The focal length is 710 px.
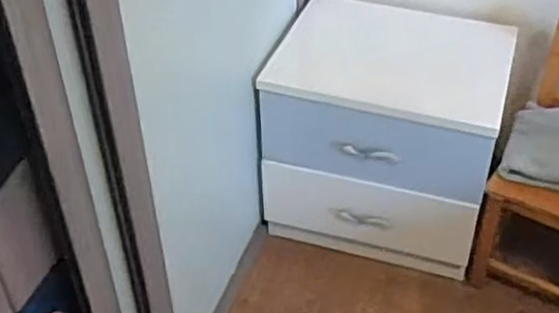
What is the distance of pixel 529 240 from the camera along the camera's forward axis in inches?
67.14

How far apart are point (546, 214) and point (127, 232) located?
87.9 centimetres

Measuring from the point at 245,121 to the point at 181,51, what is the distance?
0.229 meters

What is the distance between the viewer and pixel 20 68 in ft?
2.697

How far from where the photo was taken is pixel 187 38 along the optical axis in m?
1.516

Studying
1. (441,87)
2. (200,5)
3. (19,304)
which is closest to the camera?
(19,304)

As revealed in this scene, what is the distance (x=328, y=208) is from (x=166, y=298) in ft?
1.552

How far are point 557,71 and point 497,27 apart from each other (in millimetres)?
176

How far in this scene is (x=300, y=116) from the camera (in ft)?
4.939

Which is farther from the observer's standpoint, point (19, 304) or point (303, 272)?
point (303, 272)

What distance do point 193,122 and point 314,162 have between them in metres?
0.278

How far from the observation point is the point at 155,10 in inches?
57.32

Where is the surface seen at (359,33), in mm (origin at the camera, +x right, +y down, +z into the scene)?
(194, -298, 1712)

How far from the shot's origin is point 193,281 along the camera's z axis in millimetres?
1617

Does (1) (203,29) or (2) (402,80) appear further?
(2) (402,80)

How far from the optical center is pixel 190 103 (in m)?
1.562

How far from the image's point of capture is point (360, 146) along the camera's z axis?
58.18 inches

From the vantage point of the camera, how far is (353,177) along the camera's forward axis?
1.518 metres

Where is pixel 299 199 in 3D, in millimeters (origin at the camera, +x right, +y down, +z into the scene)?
(46, 98, 1624)

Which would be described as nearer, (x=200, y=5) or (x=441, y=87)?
(x=200, y=5)

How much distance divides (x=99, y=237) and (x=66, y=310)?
18.8 centimetres

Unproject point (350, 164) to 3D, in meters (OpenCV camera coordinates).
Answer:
(0.151, 0.018, 1.512)

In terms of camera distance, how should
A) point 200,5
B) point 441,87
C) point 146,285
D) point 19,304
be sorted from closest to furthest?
1. point 19,304
2. point 146,285
3. point 200,5
4. point 441,87
